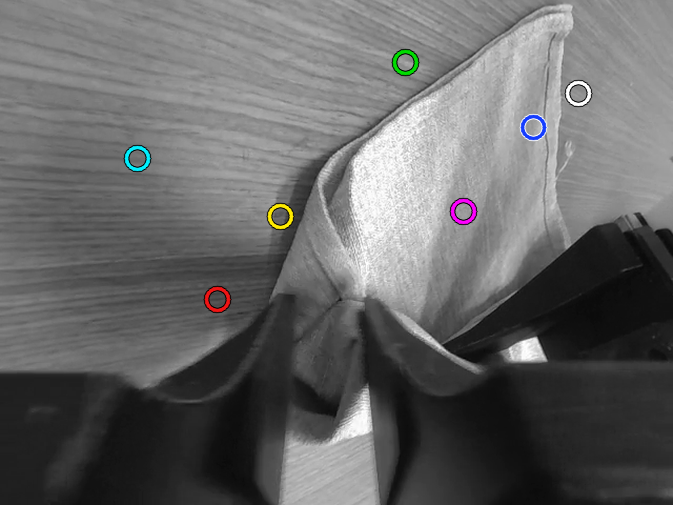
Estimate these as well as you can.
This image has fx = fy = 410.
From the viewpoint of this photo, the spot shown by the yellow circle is 15 cm away.
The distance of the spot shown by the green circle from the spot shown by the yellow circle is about 8 cm.
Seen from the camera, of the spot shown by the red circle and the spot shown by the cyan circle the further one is the spot shown by the red circle.
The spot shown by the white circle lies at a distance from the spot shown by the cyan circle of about 29 cm.
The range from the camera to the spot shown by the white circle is 28 cm.
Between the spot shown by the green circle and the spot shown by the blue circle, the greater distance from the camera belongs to the spot shown by the blue circle.
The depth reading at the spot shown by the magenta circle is 22 cm.
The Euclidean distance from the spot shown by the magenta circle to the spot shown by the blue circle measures 8 cm.
